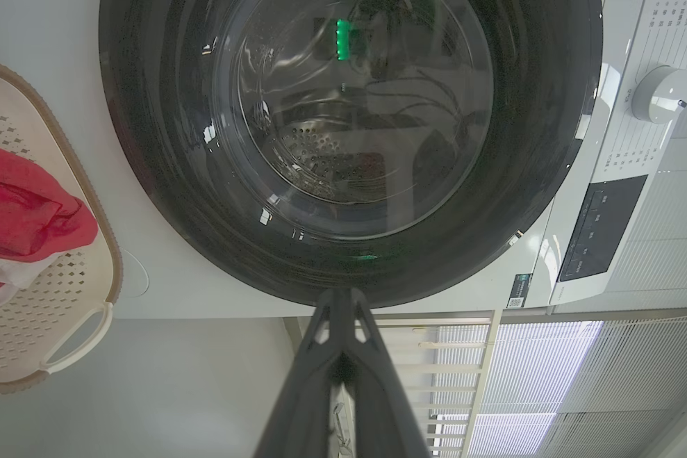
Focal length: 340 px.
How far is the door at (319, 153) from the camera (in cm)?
36.7
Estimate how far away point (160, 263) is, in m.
0.508
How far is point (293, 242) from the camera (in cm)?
44.7
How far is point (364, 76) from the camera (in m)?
0.390
